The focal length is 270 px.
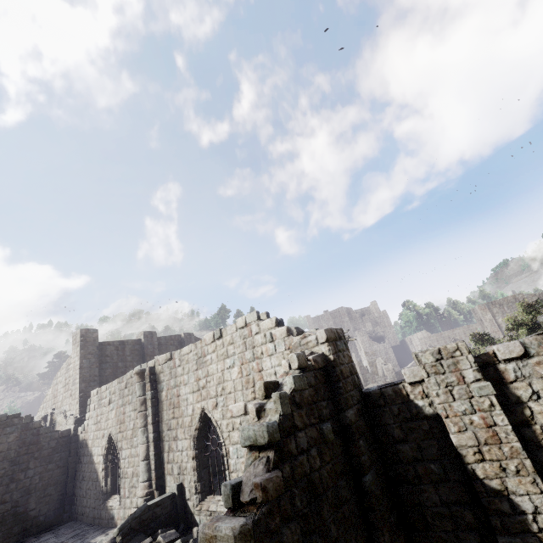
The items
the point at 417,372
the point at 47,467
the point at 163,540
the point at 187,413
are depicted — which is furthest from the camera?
the point at 47,467

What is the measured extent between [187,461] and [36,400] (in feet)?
244

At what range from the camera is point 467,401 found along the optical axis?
677 cm

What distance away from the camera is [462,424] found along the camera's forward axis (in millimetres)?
6699

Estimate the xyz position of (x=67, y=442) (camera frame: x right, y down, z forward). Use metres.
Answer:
(-13.29, 11.14, 17.69)

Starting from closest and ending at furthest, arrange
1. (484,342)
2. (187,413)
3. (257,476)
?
1. (257,476)
2. (187,413)
3. (484,342)

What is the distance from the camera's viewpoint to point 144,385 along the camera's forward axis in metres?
13.2

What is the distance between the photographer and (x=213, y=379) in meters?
10.9

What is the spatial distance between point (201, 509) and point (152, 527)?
1.75m

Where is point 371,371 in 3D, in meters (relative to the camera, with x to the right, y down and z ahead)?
(21.33, 21.33, 58.09)

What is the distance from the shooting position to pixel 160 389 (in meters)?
13.0

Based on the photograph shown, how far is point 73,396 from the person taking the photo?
19531 millimetres

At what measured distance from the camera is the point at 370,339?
60406 mm

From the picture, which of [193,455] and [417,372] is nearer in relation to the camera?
[417,372]

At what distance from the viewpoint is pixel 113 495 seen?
14.4 meters

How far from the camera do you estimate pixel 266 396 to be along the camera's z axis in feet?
20.8

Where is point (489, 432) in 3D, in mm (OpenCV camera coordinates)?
(5196, 3824, 6457)

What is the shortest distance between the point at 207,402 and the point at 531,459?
32.1ft

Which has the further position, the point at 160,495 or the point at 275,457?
the point at 160,495

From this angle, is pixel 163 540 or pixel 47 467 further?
pixel 47 467

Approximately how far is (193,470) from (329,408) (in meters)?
7.09

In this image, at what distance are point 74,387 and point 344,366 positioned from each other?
20944 millimetres

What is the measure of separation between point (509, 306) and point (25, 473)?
62.8 meters
